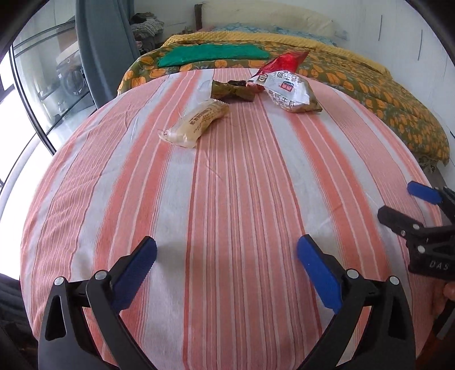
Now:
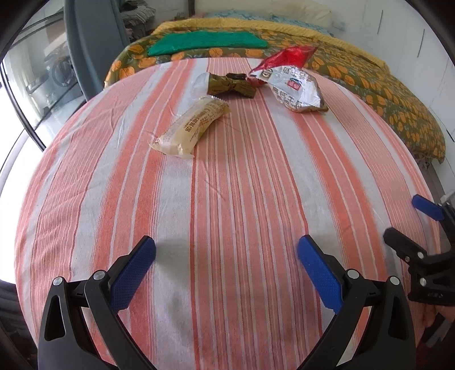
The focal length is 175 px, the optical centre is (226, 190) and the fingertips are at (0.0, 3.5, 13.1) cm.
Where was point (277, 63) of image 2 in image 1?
[273, 69]
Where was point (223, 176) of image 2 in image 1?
[222, 162]
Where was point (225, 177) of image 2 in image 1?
[223, 162]
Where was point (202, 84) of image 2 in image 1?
[206, 89]
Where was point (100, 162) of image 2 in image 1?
[114, 153]
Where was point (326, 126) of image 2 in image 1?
[319, 124]
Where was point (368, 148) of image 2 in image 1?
[361, 142]
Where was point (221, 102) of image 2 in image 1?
[222, 103]
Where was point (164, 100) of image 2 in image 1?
[174, 104]
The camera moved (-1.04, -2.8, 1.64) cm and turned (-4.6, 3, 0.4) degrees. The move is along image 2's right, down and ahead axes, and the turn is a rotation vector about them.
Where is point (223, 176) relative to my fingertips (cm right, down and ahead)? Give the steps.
In image 1: (222, 162)
Lens distortion: small
With the camera's turn undone = (222, 162) rotated by (4.6, -3, -0.4) degrees = (212, 147)
Parallax in y = 147 - 176 = -29 px
Pixels from centre = 147 - 190 = -43 px
Depth = (focal length · move down - pixels from centre · move ahead) / parallax = (175 · (-2.8) - (-43) · 1.64) / (-29) = (-490 - (-70.52)) / (-29) = -419.48 / (-29) = 14.5 cm
Right of the camera = (x - centre x) · depth / focal length = (223 - 226) · 14.5 / 175 = -0.2 cm
Down from the camera = (y - centre y) · depth / focal length = (176 - 190) · 14.5 / 175 = -1.2 cm
From the fingertips = (right, down, depth) - fingertips = (-0.2, -1.2, 14.5) - (0.0, 3.5, 13.1) = (-0.2, -4.7, 1.4) cm
Would closing now pinch that exact spot? no
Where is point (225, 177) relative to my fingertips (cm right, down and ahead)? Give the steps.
In image 1: (223, 162)
Lens distortion: small
With the camera's turn undone = (223, 162) rotated by (4.6, -3, -0.4) degrees = (213, 147)
Parallax in y = 147 - 177 = -30 px
Pixels from centre = 147 - 190 = -43 px
Depth = (focal length · move down - pixels from centre · move ahead) / parallax = (175 · (-2.8) - (-43) · 1.64) / (-30) = (-490 - (-70.52)) / (-30) = -419.48 / (-30) = 14.0 cm
Right of the camera = (x - centre x) · depth / focal length = (225 - 226) · 14.0 / 175 = -0.1 cm
Down from the camera = (y - centre y) · depth / focal length = (177 - 190) · 14.0 / 175 = -1.0 cm
From the fingertips = (right, down, depth) - fingertips = (-0.1, -1.0, 14.0) - (0.0, 3.5, 13.1) = (-0.1, -4.5, 0.9) cm
Would closing now pinch that exact spot? no
